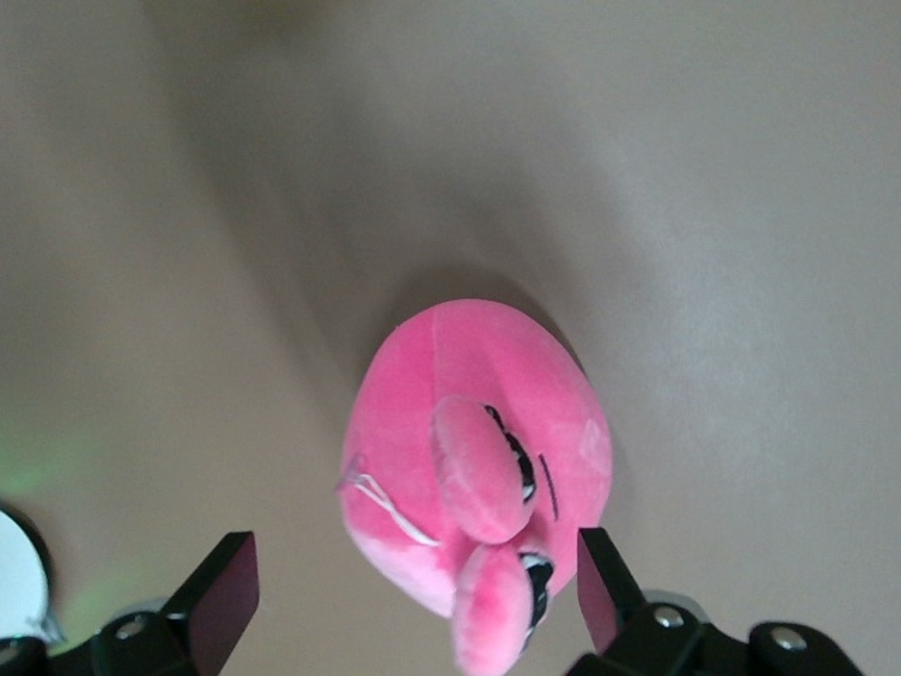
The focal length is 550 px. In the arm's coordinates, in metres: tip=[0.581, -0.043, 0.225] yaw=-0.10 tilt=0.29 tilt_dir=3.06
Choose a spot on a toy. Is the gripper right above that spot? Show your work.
Toy: pixel (479, 421)
Where the gripper would land: (454, 488)
Offset right in the image ≈ 0.005 m
Offset up in the image ≈ 0.021 m
Image right, in the arm's axes = (cos(yaw), sin(yaw)) = (cos(-0.10), sin(-0.10)) = (0.995, -0.100)
Image up, in the arm's axes = (-sin(yaw), cos(yaw)) = (0.100, 0.995)
Move = offset right · image right + offset up · image up = 0.005 · (0.995, -0.100) + 0.021 · (0.100, 0.995) = (0.007, 0.020) m
New position = tip + move = (0.581, -0.043) + (0.007, 0.020) = (0.588, -0.023) m
Length of the move = √(0.007² + 0.020²) = 0.021 m
Lined up (within 0.02 m)? 0.021 ≥ 0.02, so no
